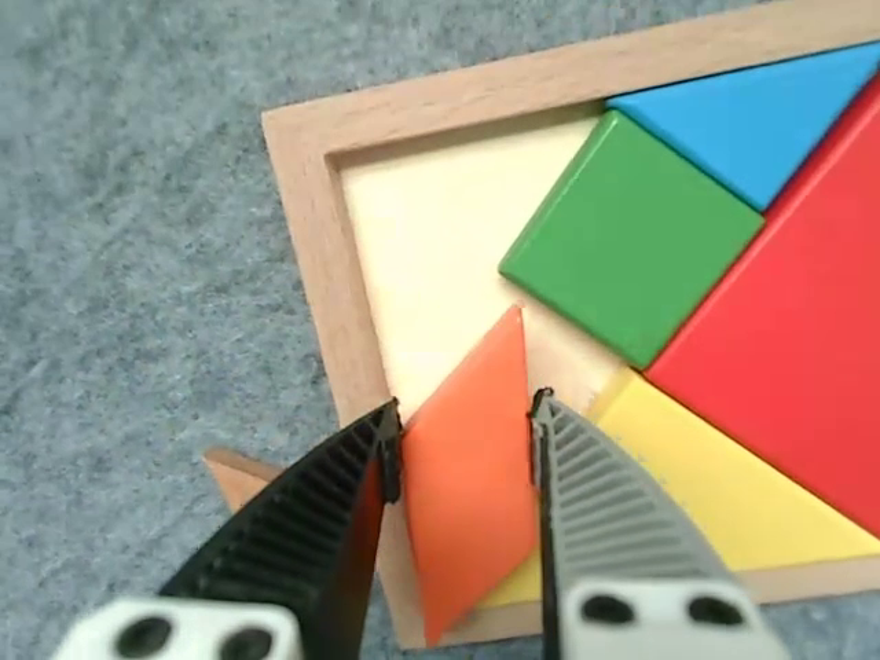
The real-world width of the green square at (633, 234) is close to 3.5 centimeters.
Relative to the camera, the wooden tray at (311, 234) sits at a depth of 11.9 centimeters.
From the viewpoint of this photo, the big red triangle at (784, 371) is 12.0 centimeters away.
